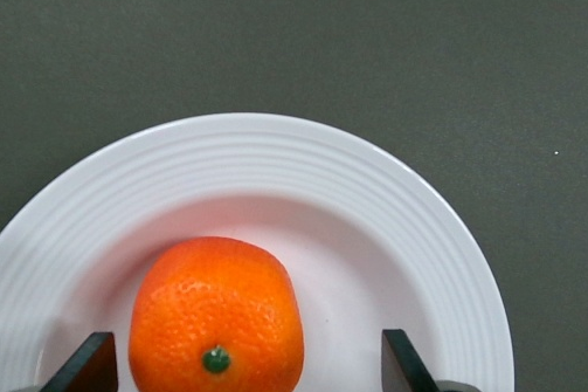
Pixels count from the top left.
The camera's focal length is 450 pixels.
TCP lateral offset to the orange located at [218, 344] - left 0.008 meters
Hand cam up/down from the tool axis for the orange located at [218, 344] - up
